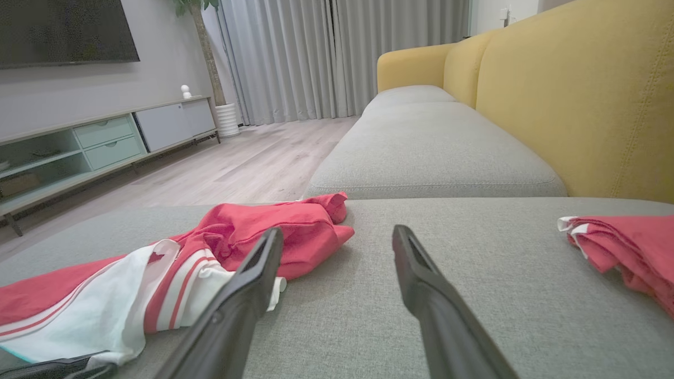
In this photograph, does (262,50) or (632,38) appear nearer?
(632,38)

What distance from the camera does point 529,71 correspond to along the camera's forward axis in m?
0.793

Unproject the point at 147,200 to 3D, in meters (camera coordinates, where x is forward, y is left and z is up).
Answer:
(1.649, 1.163, -0.067)

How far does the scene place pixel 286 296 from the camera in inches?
9.37

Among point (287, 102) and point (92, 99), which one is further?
point (287, 102)

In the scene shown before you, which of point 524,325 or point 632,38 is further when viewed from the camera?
point 632,38

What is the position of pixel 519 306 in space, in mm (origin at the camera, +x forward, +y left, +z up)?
(203, -140, -90)

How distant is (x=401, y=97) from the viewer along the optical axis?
72.59 inches

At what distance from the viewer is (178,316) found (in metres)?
0.208

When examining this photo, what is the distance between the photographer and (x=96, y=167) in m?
1.789

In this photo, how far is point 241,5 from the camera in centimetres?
349.1

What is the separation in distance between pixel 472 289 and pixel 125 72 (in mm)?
3071

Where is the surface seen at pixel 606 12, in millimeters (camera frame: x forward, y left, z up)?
(496, -487, 322)

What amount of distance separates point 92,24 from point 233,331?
2.948 metres

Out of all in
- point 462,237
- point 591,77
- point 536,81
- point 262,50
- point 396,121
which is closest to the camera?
point 462,237

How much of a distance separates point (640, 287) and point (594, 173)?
395mm

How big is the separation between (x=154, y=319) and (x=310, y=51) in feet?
12.446

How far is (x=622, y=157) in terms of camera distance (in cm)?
44.9

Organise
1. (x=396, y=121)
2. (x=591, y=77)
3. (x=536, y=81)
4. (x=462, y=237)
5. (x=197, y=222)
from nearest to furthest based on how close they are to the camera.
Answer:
(x=462, y=237) < (x=197, y=222) < (x=591, y=77) < (x=536, y=81) < (x=396, y=121)

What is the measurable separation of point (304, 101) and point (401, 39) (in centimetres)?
137.7

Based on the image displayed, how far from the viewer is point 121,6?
226.0 centimetres

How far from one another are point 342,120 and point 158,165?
2.000 m

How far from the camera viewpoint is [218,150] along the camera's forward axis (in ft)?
8.906
